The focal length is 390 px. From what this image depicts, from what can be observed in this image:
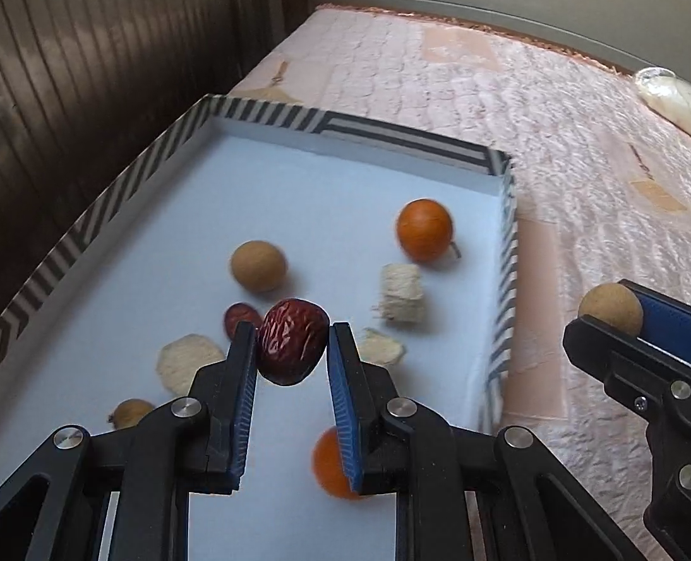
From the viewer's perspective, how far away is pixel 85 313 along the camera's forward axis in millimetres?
181

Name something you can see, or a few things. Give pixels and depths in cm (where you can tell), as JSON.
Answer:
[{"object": "small brown fruit", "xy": [131, 412]}, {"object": "striped tray", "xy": [55, 267], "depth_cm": 16.6}, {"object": "pale slice", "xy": [189, 361]}, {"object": "red date", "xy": [294, 339], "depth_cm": 11.4}]

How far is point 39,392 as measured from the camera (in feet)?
0.494

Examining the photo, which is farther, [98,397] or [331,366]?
[98,397]

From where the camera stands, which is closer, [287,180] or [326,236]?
[326,236]

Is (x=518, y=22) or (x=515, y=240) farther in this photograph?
(x=518, y=22)

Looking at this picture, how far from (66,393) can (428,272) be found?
0.202 m

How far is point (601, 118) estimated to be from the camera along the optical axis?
0.346 meters

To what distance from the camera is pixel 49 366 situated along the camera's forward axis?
0.160 m

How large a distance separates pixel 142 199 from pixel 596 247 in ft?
1.012

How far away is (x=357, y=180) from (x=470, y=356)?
136 mm

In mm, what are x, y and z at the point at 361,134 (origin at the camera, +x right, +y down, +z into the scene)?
(12, -96, 247)

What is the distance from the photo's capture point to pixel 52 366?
160mm

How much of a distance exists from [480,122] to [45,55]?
0.384 metres

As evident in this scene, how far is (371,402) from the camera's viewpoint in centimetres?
8.6

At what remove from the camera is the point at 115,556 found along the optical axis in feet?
0.127

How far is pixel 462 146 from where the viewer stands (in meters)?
0.231

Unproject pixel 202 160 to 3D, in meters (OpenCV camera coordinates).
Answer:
(-0.103, -0.087, 0.260)
